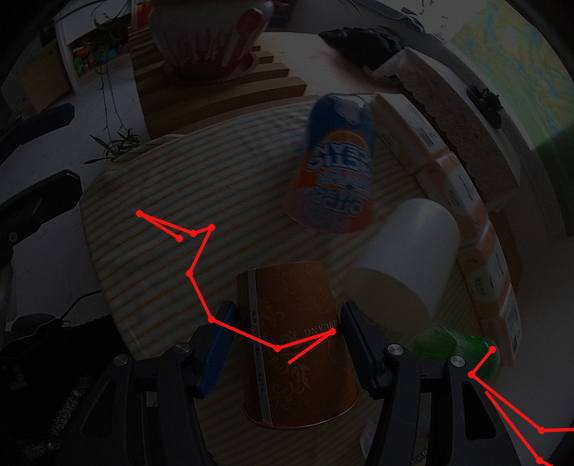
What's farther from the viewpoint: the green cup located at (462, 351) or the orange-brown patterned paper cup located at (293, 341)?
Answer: The green cup.
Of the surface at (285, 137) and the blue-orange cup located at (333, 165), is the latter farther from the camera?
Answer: No.
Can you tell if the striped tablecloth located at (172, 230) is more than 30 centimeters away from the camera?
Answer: No.
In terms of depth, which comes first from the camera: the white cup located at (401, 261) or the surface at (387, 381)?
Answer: The surface at (387, 381).
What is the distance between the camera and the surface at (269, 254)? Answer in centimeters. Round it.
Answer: 17 centimeters.
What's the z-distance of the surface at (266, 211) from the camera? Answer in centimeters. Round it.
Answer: 18 centimeters.
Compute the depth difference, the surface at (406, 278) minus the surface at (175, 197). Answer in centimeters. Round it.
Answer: -5 centimeters.
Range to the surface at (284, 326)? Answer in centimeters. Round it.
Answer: 10 centimeters.
